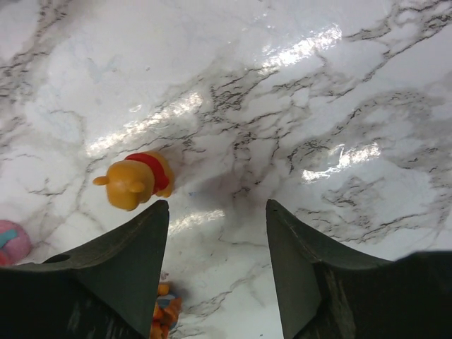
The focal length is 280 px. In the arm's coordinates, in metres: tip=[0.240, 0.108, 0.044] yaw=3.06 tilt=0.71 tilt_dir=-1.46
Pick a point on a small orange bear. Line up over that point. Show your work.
Small orange bear: pixel (142, 176)
Where the gripper would land: (225, 194)
Error right in the image ≈ -0.033 m
Error up in the image ≈ 0.020 m
Image right, in the arm's axes = (cos(yaw), sin(yaw)) = (cos(3.06), sin(3.06)) = (-0.997, 0.082)
Image up, in the arm's axes = (-sin(yaw), cos(yaw)) = (-0.082, -0.997)
Move = error right * image right + error up * image up = -0.033 * (-0.997, 0.082) + 0.020 * (-0.082, -0.997) = (0.031, -0.023) m
Target = tip + move = (0.240, 0.108) + (0.031, -0.023) = (0.271, 0.085) m
Length of the move = sqrt(0.031^2 + (-0.023)^2) = 0.039 m
Lined up before the move (within 0.02 m)? 0.039 >= 0.02, so no
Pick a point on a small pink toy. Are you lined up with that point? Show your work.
Small pink toy: pixel (15, 239)
Where the gripper would land: (225, 194)
Error right in the image ≈ -0.149 m
Error up in the image ≈ -0.034 m
Image right, in the arm's axes = (cos(yaw), sin(yaw)) = (cos(3.06), sin(3.06)) = (-0.997, 0.082)
Image up, in the arm's axes = (-sin(yaw), cos(yaw)) = (-0.082, -0.997)
Move = error right * image right + error up * image up = -0.149 * (-0.997, 0.082) + (-0.034) * (-0.082, -0.997) = (0.151, 0.022) m
Target = tip + move = (0.240, 0.108) + (0.151, 0.022) = (0.391, 0.130) m
Length of the move = sqrt(0.151^2 + 0.022^2) = 0.153 m
Lined up (within 0.02 m)? 0.153 >= 0.02, so no
